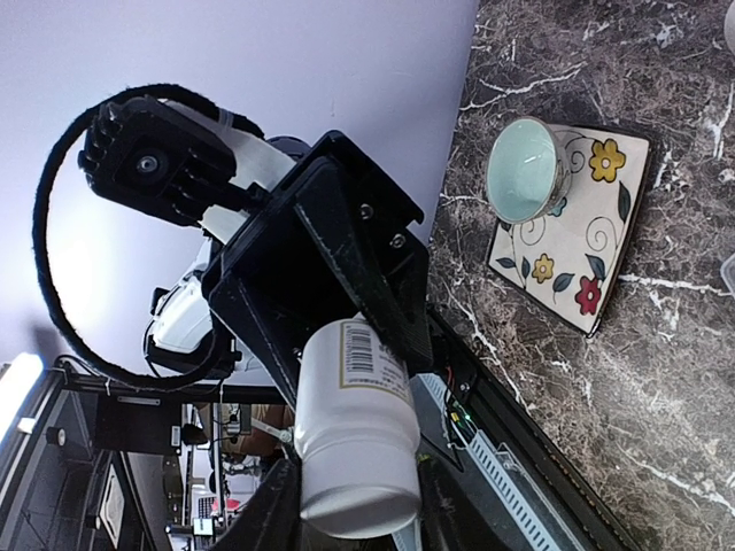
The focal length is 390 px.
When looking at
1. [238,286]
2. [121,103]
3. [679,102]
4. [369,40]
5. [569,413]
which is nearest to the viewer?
[121,103]

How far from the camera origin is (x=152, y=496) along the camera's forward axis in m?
4.20

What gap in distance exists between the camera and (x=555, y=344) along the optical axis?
1.351 feet

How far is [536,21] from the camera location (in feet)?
1.42

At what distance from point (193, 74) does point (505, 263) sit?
570 mm

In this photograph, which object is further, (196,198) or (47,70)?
(47,70)

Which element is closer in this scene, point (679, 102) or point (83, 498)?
point (679, 102)

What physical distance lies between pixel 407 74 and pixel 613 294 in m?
0.52

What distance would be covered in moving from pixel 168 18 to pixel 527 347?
74.1 cm

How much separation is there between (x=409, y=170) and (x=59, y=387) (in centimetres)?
82.9

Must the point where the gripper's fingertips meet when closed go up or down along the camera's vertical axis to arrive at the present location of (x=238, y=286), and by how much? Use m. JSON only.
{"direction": "up", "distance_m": 0.048}

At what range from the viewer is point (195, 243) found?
2.181ft

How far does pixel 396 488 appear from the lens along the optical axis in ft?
0.25

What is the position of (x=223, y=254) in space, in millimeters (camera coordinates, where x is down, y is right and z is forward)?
(-10, -62, 176)

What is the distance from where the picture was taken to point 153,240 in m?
0.64

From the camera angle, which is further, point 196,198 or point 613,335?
point 613,335

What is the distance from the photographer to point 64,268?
61.3 centimetres

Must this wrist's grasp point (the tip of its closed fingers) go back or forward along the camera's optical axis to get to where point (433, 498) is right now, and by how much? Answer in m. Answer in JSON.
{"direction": "back", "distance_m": 0.020}

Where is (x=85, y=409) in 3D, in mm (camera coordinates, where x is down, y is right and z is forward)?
(1510, -3091, 3580)

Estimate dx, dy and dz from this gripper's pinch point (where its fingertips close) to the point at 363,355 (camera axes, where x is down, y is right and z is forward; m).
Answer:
(-0.030, 0.001, 0.014)

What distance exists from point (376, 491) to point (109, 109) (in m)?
0.13

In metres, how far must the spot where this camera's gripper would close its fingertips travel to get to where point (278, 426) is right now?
1.58

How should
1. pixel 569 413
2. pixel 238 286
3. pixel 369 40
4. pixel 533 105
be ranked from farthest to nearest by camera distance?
pixel 369 40 > pixel 533 105 > pixel 569 413 > pixel 238 286

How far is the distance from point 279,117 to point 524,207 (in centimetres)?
43.1

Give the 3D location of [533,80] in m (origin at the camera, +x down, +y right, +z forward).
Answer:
(-0.266, 0.240, 0.454)

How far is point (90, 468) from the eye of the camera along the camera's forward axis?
3.49 metres

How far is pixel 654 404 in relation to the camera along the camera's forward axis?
275mm
